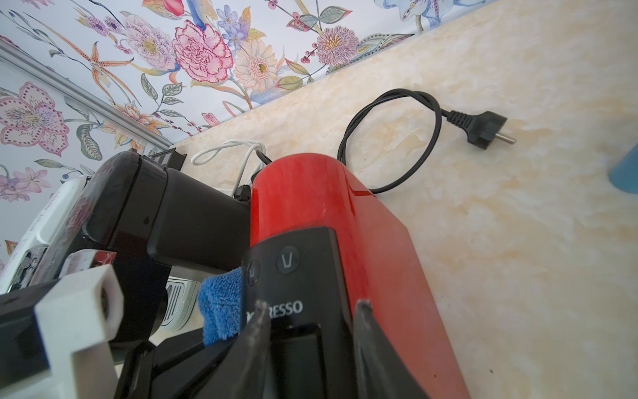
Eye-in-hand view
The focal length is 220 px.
- Which direction in the picture, right or left, would the plug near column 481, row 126 travel if it were pushed directly away from the gripper?
= right
- Nudging the plug so it sits nearer the image's vertical centre line means moving it which way, left or right?
= left
